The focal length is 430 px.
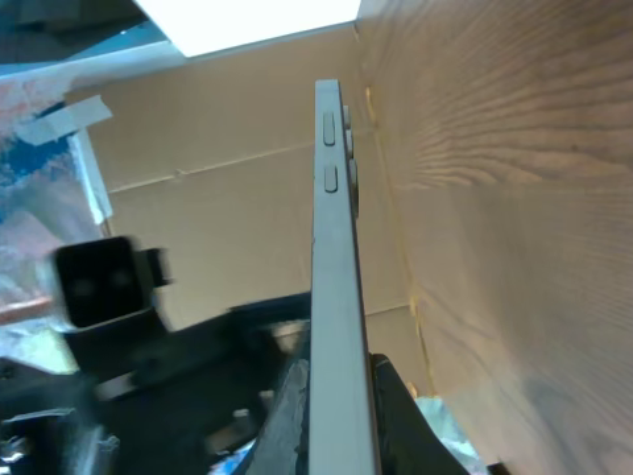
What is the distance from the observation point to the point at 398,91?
2.114ft

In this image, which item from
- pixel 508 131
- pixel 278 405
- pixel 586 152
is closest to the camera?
pixel 278 405

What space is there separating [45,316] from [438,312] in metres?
0.804

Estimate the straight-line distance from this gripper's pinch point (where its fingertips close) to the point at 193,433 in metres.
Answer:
0.131

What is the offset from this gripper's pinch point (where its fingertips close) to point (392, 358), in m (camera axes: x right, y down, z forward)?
(0.165, 0.231, 0.843)

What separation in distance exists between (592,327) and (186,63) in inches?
32.53

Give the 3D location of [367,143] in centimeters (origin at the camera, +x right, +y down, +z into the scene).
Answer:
(10.5, -19.3, 87.3)

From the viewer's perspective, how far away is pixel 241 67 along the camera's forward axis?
85.1 centimetres

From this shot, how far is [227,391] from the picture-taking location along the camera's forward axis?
214mm

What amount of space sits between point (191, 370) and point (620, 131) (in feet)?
0.818

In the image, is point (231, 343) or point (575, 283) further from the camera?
point (575, 283)

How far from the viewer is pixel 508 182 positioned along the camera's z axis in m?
0.360

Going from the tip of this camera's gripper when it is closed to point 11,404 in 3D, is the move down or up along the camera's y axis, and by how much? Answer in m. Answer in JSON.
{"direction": "down", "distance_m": 0.023}

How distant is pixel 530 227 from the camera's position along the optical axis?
0.339 metres

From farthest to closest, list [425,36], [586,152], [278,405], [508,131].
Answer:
[425,36]
[508,131]
[586,152]
[278,405]

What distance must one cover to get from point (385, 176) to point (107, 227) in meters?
0.584

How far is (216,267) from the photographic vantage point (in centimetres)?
89.9

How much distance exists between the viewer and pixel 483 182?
0.411 m

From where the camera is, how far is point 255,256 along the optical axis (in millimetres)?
896

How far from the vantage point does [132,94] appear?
858 millimetres

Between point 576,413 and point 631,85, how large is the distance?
0.857ft

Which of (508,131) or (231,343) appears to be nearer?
(231,343)

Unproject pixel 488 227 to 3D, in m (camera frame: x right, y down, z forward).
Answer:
(0.174, -0.010, 0.426)

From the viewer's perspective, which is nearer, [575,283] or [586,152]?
[586,152]

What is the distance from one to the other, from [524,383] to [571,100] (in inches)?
11.76

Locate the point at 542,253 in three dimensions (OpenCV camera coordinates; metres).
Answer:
(0.178, 0.013, 0.331)

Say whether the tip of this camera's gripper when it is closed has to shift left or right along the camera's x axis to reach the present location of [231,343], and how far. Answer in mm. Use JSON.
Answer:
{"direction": "left", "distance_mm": 46}
